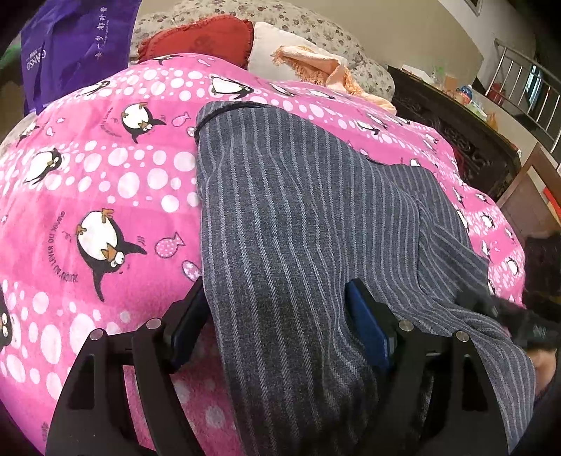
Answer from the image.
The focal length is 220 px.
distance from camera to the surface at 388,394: 0.042 metres.
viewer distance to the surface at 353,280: 0.104 metres.
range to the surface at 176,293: 0.102 metres.
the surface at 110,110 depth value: 0.150 metres.
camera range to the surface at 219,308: 0.079 metres.
